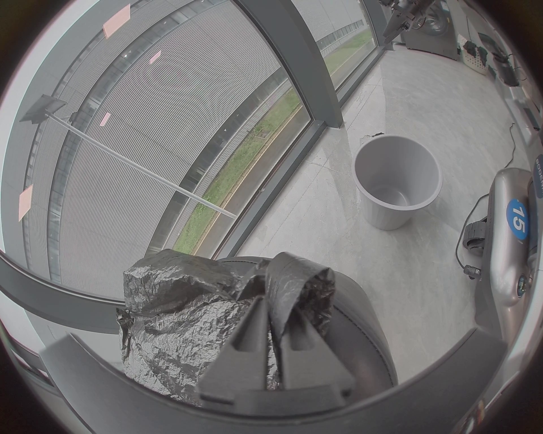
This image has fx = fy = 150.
<question>Calculate the distance from the point at (376,309) to the point at (376,245).
1. 82 millimeters
2. 133 millimeters
3. 217 millimeters</question>
<answer>3</answer>
<question>Of the two, the point at (213,220) and the point at (190,184), which is closest to the camera?
1. the point at (213,220)
2. the point at (190,184)</question>
<answer>2</answer>
<question>Estimate the distance from the camera to the point at (376,309).
1. 112 millimeters
2. 665 millimeters
3. 203 millimeters
4. 367 millimeters</question>
<answer>4</answer>
